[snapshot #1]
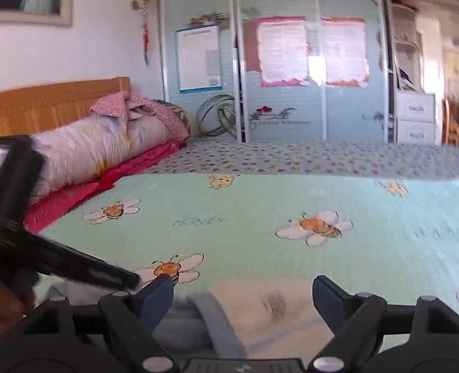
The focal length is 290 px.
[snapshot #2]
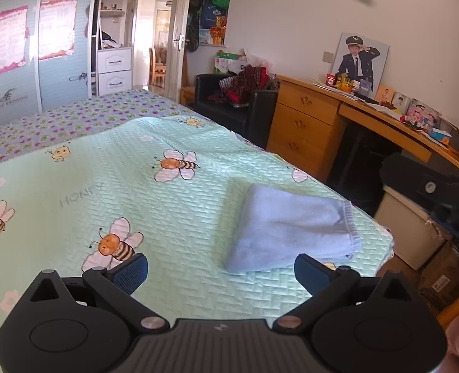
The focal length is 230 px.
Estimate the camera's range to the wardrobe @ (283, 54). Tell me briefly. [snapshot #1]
Depth: 2.21 m.
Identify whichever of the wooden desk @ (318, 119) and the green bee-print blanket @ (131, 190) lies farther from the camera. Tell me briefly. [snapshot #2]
The wooden desk.
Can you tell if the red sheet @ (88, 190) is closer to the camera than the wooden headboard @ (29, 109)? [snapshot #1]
yes
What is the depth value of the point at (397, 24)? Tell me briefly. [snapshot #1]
Roughly 2.11 m.
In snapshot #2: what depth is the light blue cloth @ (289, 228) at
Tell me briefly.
Around 0.41 m.
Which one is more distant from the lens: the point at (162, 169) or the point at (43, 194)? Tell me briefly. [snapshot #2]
Probably the point at (162, 169).
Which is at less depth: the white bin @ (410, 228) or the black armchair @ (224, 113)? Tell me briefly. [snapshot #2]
The white bin sits closer.
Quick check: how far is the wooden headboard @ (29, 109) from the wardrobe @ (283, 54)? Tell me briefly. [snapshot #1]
It's about 1.90 m.
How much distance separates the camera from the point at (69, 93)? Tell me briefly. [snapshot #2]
1.67 m.
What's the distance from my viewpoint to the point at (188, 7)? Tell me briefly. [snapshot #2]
Looks like 1.84 m.
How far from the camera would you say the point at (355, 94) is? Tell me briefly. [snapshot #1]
Depth: 2.16 m.
